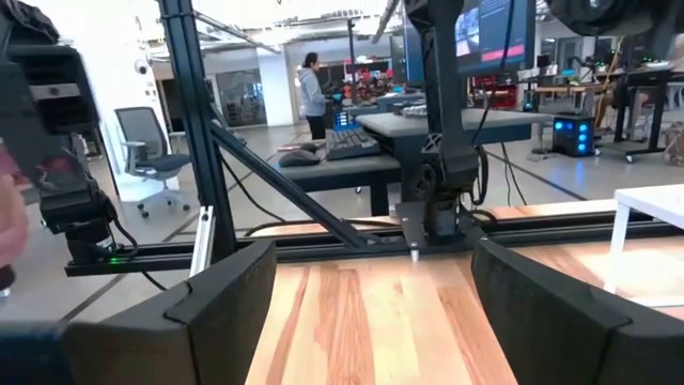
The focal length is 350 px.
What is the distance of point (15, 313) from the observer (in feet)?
6.791

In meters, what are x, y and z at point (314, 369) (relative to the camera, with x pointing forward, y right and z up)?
(0.343, -0.029, -0.173)

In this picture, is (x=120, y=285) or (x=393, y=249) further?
(x=120, y=285)

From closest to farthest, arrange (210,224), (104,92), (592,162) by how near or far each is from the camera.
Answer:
(210,224), (104,92), (592,162)

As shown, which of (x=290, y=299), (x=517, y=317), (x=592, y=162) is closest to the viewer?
(x=517, y=317)

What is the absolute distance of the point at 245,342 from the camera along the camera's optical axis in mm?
83

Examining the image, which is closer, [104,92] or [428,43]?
[428,43]

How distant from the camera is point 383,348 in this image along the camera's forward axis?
36.2 centimetres

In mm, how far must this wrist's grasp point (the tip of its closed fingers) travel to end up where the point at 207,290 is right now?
55

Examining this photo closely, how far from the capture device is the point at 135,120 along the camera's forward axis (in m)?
3.367

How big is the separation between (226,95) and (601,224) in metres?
4.493

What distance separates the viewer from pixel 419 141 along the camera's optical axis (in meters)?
0.920

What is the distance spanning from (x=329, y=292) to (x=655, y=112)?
15.409ft

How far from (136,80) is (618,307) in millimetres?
4191

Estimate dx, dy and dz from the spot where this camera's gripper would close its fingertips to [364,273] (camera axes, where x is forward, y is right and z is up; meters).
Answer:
(0.404, 0.021, -0.097)

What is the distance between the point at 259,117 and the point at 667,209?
4.567 metres

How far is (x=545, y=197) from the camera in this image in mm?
3014

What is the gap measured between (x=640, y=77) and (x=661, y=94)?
26.4 cm

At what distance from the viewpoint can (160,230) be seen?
2980mm

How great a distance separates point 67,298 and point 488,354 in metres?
2.700

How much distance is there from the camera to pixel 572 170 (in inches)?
142.90

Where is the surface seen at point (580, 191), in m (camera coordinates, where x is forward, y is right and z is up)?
(2.988, 2.061, 0.031)

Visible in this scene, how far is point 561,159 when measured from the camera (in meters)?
4.090

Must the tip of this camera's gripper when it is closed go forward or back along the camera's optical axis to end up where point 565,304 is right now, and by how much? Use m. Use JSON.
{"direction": "back", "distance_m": 0.042}

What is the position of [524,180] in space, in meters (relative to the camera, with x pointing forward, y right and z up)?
(3.526, 1.845, 0.156)

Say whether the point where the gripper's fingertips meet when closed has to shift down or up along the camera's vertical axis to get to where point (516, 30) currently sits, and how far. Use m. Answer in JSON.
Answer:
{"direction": "up", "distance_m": 0.373}

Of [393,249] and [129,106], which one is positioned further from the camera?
[129,106]
